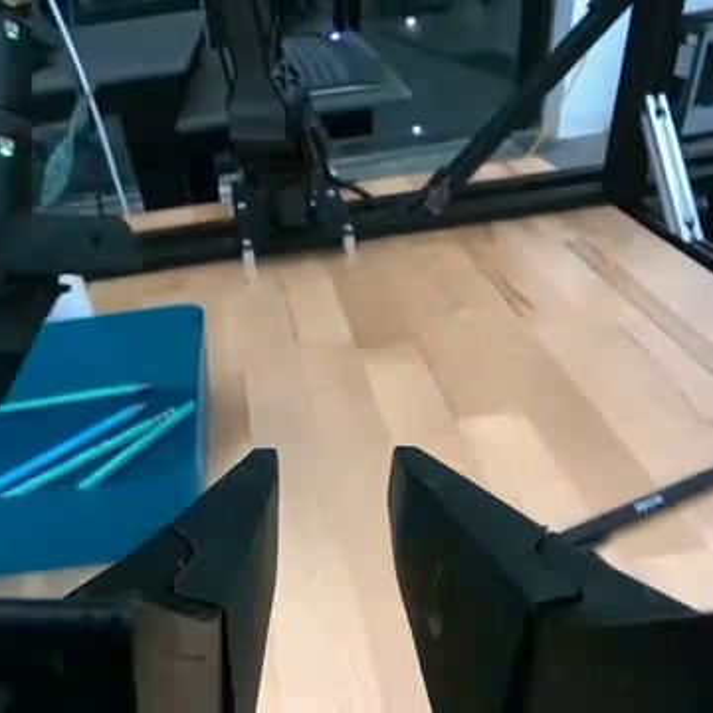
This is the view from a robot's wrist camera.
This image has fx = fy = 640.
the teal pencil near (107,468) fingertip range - 0.35 meters.
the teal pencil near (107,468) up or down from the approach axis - Down.
